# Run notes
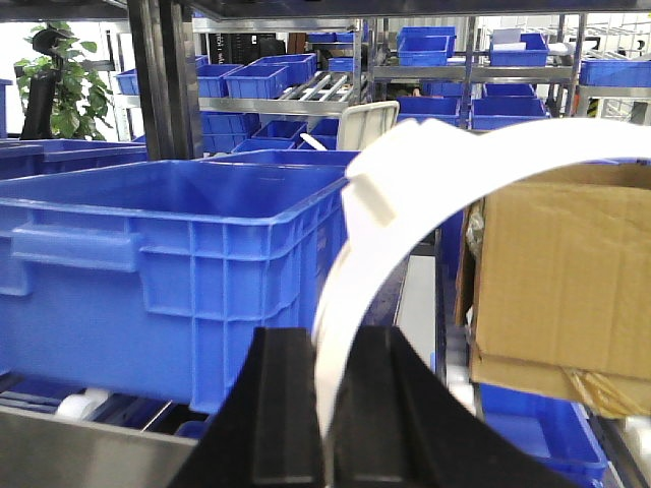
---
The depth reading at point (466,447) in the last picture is seven centimetres.
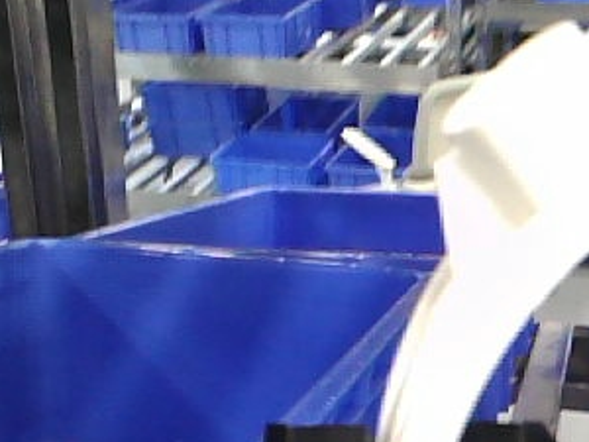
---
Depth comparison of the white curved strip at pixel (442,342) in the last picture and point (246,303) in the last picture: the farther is point (246,303) in the last picture.
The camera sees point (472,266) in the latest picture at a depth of eleven centimetres.
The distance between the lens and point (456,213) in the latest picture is eleven centimetres.
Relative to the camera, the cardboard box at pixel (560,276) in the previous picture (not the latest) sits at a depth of forty-two centimetres.
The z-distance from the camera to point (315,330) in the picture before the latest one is eleven centimetres.
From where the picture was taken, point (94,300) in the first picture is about forty-one centimetres away.
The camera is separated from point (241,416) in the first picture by eight centimetres.
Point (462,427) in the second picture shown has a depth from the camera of eleven centimetres.
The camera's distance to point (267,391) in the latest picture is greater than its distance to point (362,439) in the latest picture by fifty-nine centimetres.
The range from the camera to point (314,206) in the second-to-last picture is forty-seven centimetres.
